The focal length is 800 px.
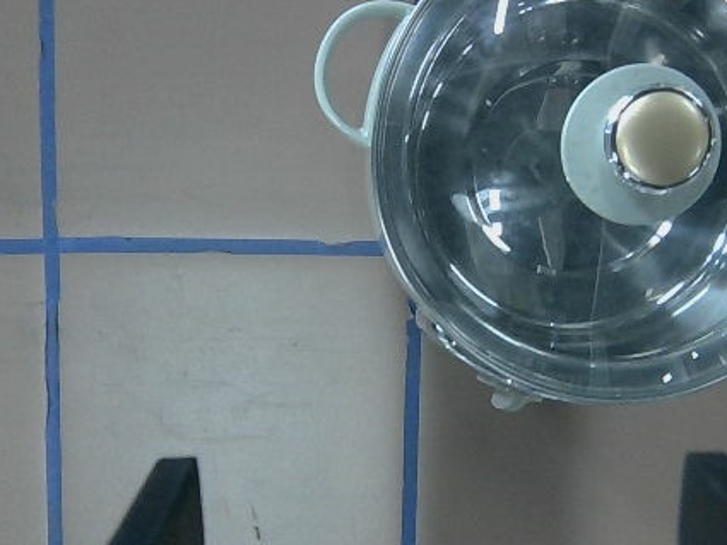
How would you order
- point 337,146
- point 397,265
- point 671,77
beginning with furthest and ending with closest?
point 337,146
point 397,265
point 671,77

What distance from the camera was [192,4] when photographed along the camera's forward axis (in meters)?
0.513

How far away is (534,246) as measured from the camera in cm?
45.6

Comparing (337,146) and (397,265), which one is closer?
(397,265)

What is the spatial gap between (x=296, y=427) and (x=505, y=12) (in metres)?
0.293

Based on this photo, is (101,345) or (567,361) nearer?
(567,361)

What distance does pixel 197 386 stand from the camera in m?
0.532

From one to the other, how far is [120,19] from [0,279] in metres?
0.186

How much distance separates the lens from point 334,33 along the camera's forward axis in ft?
1.281

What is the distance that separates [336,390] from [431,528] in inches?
4.50

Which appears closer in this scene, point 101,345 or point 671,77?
point 671,77

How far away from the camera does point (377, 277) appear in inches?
20.63

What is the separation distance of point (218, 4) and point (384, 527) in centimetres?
35.9

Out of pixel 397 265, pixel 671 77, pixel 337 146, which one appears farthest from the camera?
pixel 337 146

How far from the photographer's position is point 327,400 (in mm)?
531

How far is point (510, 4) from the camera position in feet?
1.283

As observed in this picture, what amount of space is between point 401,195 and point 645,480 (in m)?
0.284

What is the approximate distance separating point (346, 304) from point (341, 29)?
19.4cm

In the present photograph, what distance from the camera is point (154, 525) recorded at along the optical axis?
0.118m

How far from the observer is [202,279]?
0.527m

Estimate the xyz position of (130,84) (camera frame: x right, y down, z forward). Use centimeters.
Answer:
(-14.9, -12.1, 51.8)

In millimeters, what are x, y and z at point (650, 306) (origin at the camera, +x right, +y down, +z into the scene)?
(153, 18, 422)

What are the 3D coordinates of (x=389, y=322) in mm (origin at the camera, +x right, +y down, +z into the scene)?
(17, 33, 526)
